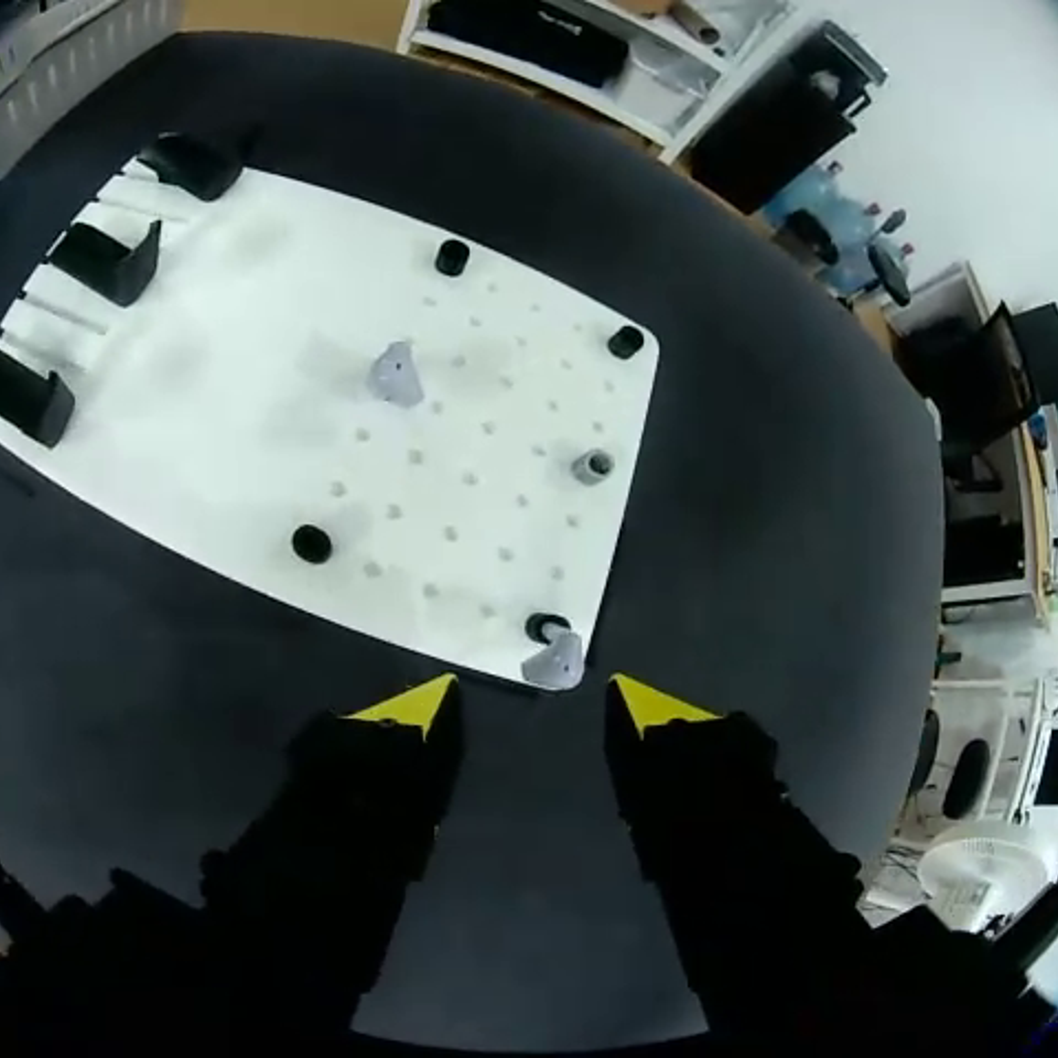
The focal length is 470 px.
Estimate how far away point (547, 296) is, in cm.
18.6
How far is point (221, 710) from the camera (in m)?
0.114
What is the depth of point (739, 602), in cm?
20.6
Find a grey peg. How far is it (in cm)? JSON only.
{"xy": [594, 468], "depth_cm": 17.4}
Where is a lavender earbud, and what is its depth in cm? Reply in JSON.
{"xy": [549, 653], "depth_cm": 12.8}
